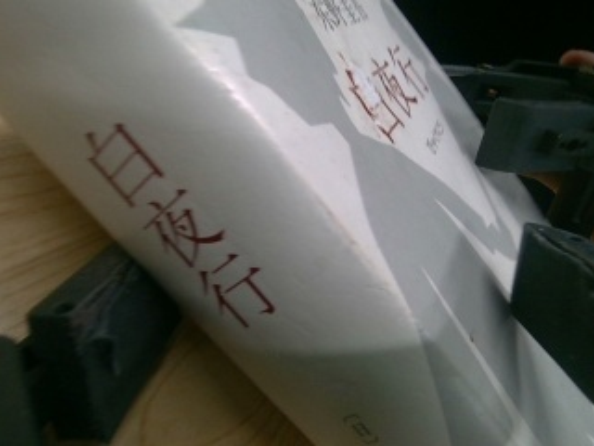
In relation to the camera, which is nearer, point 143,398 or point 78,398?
point 78,398

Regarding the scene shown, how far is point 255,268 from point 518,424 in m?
0.059

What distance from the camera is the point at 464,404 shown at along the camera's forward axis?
6.6 cm

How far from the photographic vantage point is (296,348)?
0.065 metres

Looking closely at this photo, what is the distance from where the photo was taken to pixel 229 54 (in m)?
0.059

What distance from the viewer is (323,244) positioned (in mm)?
60

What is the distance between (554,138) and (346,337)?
98 millimetres

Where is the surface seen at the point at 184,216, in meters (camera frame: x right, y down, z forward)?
(-0.017, -0.001, 0.060)

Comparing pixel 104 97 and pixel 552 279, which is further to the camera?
pixel 552 279

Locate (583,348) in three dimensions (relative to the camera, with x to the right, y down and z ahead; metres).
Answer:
(0.051, 0.022, 0.071)

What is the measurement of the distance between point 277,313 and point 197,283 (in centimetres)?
1.4

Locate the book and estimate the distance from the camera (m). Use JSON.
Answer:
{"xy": [281, 207], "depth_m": 0.058}

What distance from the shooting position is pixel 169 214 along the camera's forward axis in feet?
0.199

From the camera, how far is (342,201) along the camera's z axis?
0.063 meters

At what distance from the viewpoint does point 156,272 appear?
0.068 meters

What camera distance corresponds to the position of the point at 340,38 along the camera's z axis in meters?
0.093

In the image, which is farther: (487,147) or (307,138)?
(487,147)

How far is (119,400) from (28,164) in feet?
0.212
